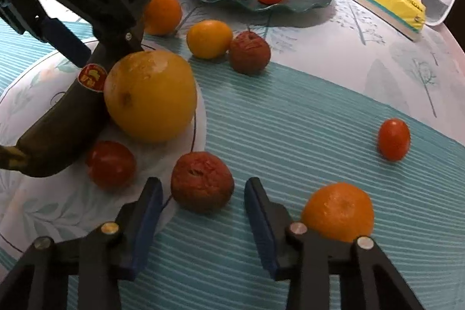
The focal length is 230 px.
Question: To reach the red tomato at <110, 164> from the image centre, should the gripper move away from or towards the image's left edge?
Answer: Towards.

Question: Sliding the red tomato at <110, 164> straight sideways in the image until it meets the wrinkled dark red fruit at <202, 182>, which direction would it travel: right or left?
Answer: Right.

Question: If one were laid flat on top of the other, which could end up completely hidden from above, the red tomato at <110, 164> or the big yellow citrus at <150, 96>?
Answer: The red tomato.

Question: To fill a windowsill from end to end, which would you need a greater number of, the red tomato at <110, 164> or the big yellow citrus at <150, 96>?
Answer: The red tomato.

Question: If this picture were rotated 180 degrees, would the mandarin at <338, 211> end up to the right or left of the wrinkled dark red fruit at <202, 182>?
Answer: Left.

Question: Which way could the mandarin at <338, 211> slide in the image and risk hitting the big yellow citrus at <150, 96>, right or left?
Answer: Left.

